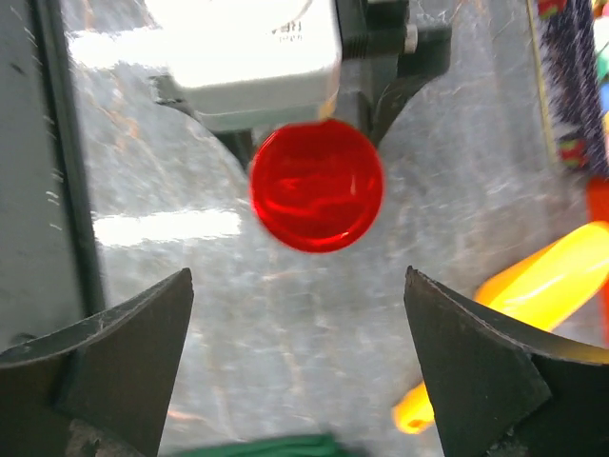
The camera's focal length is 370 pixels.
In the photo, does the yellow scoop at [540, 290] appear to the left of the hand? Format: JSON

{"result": false}

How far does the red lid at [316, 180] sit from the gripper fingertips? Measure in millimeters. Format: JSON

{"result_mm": 49}

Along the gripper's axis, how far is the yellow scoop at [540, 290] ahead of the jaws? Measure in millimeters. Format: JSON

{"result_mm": 62}

